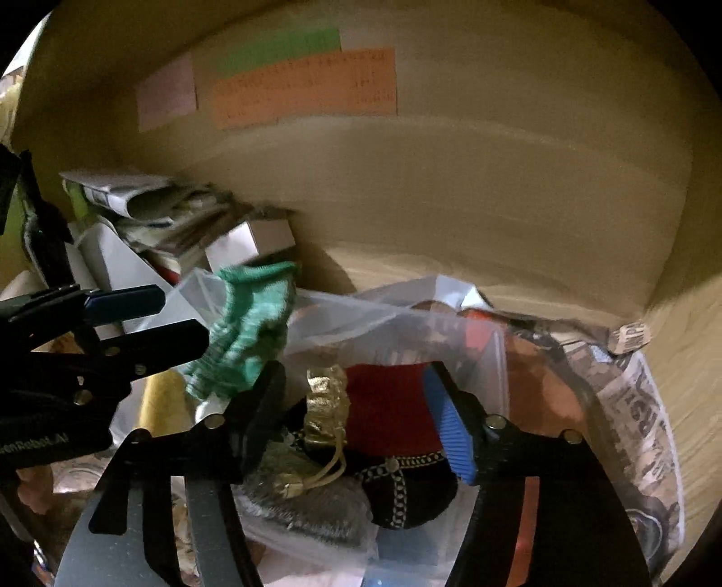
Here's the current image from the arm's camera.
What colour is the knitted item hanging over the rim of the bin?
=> Green with lighter flecks
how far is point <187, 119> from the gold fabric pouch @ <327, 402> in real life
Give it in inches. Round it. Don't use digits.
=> Fourteen inches.
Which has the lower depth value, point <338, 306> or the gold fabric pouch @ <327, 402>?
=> The gold fabric pouch @ <327, 402>.
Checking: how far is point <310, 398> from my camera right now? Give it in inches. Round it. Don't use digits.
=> Six inches.
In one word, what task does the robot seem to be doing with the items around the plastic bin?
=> Sorting
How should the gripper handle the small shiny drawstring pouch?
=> Pinch it gently by its body
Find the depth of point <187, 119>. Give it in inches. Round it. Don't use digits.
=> Ten inches.
